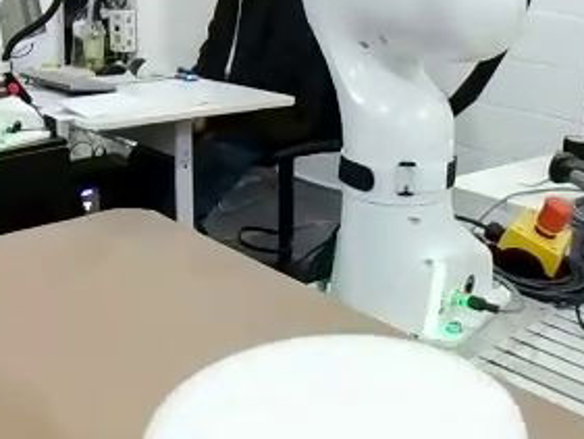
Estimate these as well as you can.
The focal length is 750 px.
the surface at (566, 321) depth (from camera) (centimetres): 80.2
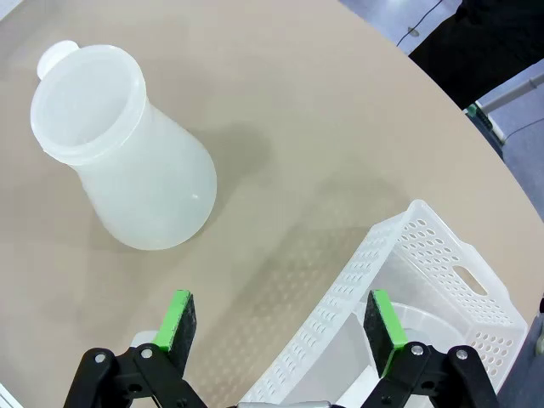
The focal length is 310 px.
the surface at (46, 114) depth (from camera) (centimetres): 8.7
